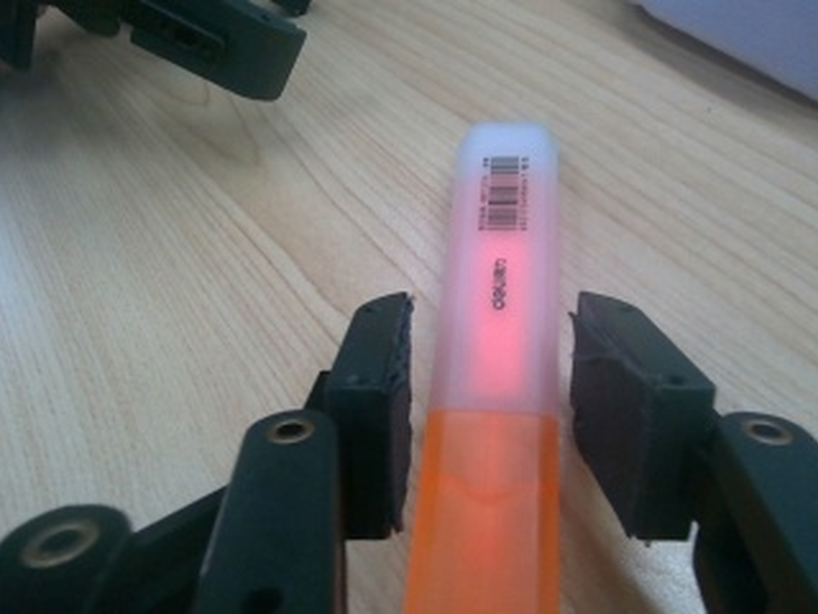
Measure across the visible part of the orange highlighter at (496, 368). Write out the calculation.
Real size: about 2.3 cm
Opposite edges: (435, 368), (555, 368)
Size in pixels = 555 - 435 = 120 px
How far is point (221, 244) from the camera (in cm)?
14.9
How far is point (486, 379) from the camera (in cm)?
10.2
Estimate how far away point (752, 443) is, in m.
0.064
